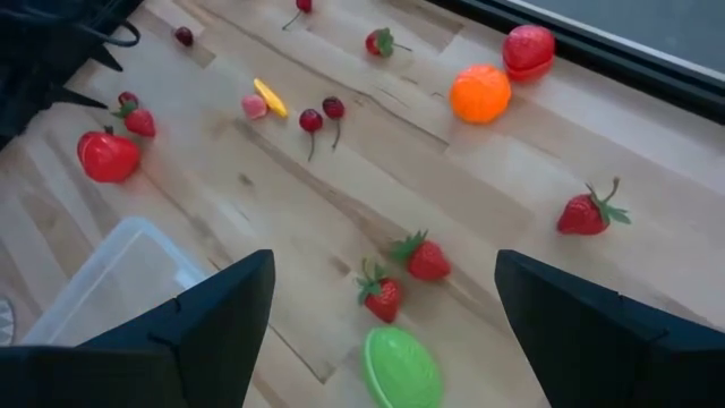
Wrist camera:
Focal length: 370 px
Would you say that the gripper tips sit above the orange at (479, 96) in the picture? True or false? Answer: false
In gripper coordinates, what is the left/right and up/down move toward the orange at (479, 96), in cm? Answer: right 9.0 cm and up 2.9 cm
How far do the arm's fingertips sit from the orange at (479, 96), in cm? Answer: 24.9 cm
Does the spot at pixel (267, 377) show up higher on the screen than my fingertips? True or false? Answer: false
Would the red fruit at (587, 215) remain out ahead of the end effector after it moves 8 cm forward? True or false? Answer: true
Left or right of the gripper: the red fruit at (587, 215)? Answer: right
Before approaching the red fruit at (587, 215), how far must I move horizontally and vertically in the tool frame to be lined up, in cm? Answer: right 15.5 cm and down 4.8 cm
